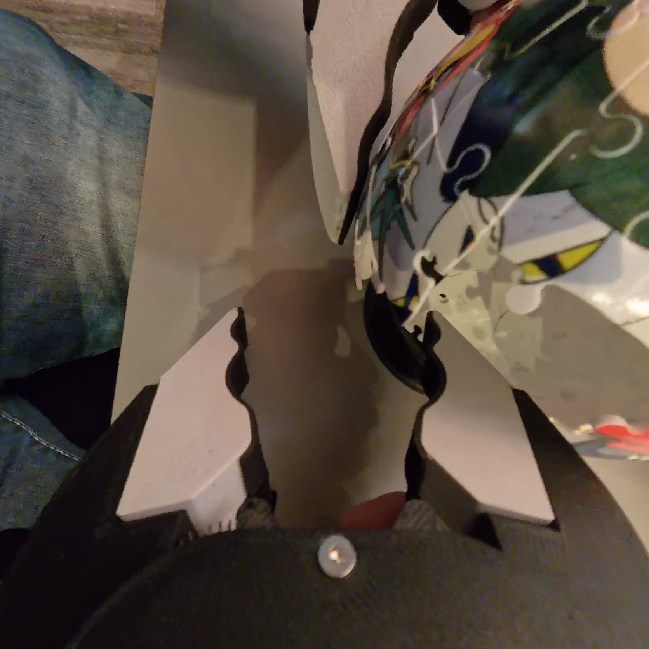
Now find how far the surface at (271, 206) is from the surface at (563, 270). Round it. -> 15 cm
Now find how far the surface at (77, 179) is from the surface at (527, 595). Round it. -> 27 cm
Now find how far the surface at (376, 394) is from the surface at (647, 482). Round it. -> 15 cm
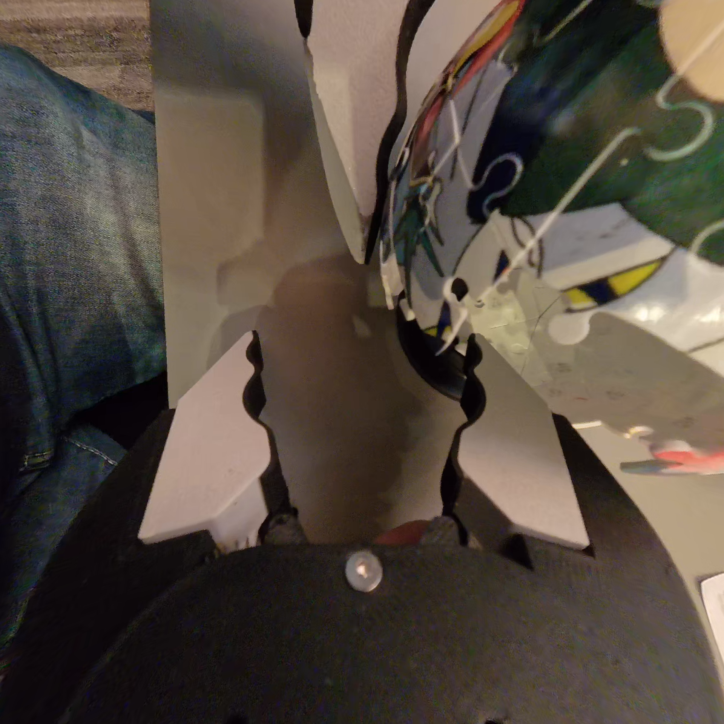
Now find how far the surface at (300, 500) is from the surface at (168, 266). Round it. -> 13 cm
Now find how far the surface at (40, 169) is from the surface at (186, 201). Round it. -> 9 cm
Now find how far the surface at (449, 82) is from the surface at (365, 440). Round it. -> 13 cm
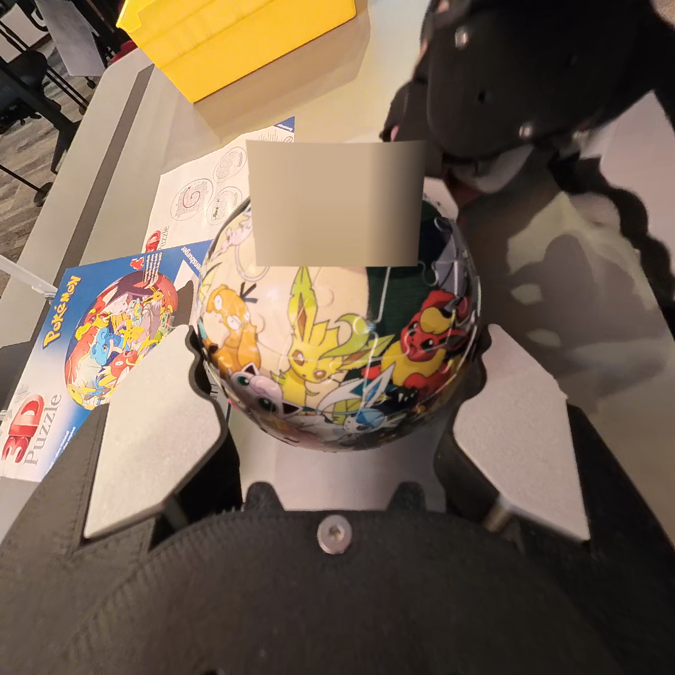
Now find how far the surface at (467, 304) is from the surface at (216, 415). Round it. -> 9 cm
Now find how far the surface at (61, 84) is from the surface at (325, 496). Round it. -> 396 cm
Now find how far the surface at (393, 61) is from the surface at (503, 595). Round it. -> 42 cm
